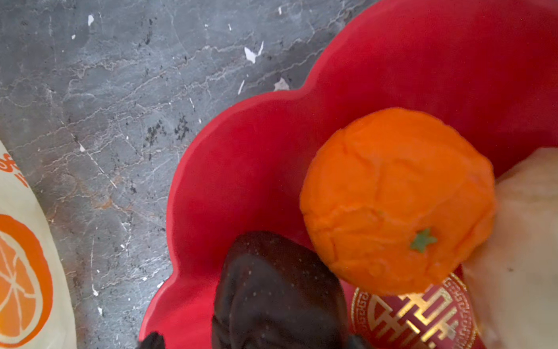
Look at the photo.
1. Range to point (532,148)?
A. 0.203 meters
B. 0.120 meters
B. 0.120 meters
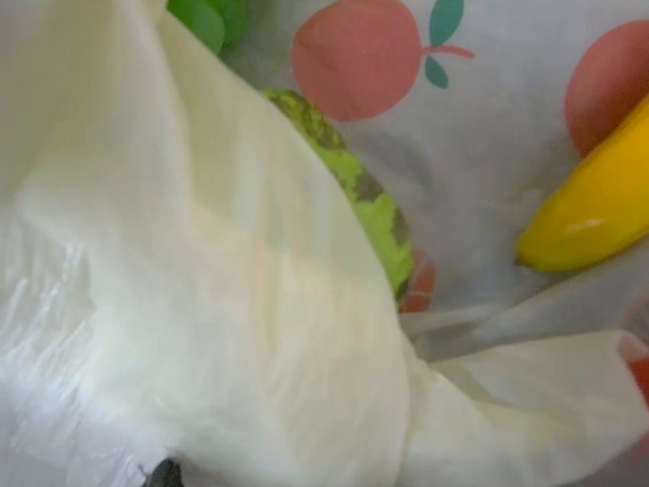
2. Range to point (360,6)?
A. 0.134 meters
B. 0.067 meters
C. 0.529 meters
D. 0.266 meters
A. 0.134 meters
